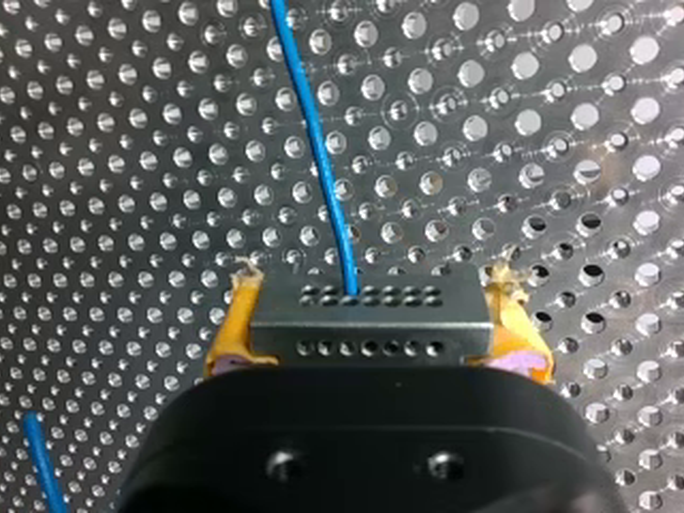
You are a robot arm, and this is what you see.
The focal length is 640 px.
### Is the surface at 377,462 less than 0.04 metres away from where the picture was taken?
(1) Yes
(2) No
2

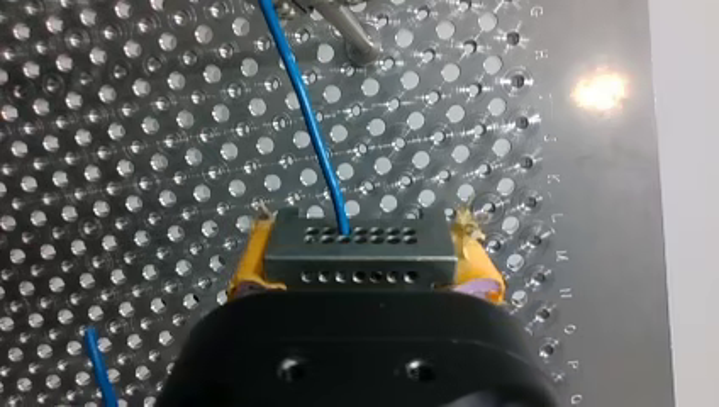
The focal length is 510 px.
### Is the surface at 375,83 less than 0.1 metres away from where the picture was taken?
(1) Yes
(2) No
2

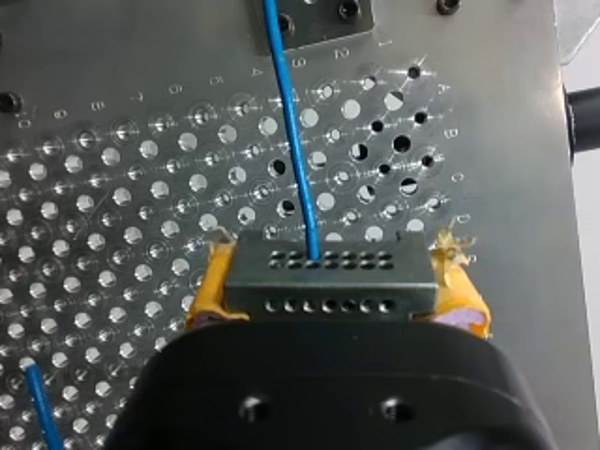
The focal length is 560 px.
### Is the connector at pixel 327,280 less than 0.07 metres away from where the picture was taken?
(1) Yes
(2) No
2

